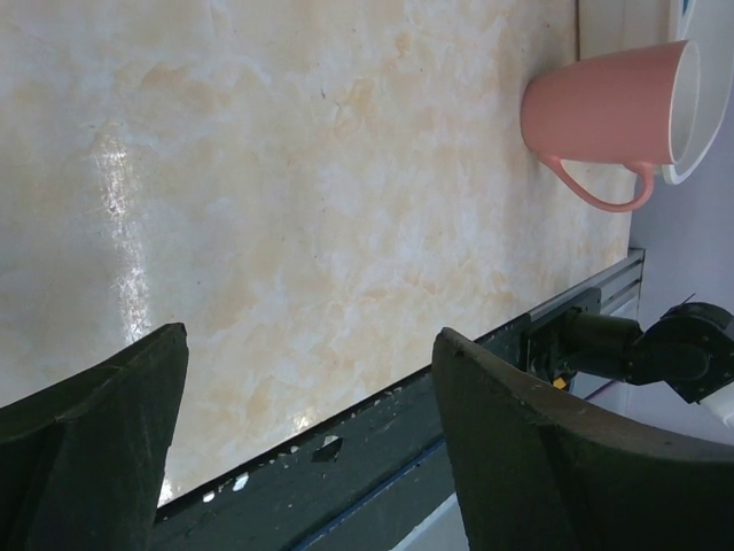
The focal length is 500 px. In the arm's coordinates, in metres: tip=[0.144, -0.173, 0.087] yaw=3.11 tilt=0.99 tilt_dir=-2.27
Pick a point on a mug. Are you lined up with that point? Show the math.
Mug: at (606, 109)
Going straight down, the gripper lands at: (174, 300)
Gap right in the image ≈ 0.298 m
Gap up in the image ≈ 0.106 m
Image right, in the arm's axes = (cos(yaw), sin(yaw)) = (cos(3.11), sin(3.11)) = (-1.000, 0.032)
Image up, in the arm's axes = (-sin(yaw), cos(yaw)) = (-0.032, -1.000)
Move = gap right × image right + gap up × image up = 0.298 × (-1.000, 0.032) + 0.106 × (-0.032, -1.000) = (-0.301, -0.096) m
Target = tip + move = (0.144, -0.173) + (-0.301, -0.096) = (-0.157, -0.269) m
Length of the move = √((-0.301)² + (-0.096)²) = 0.316 m
Lined up (within 0.02 m)? 0.316 ≥ 0.02, so no
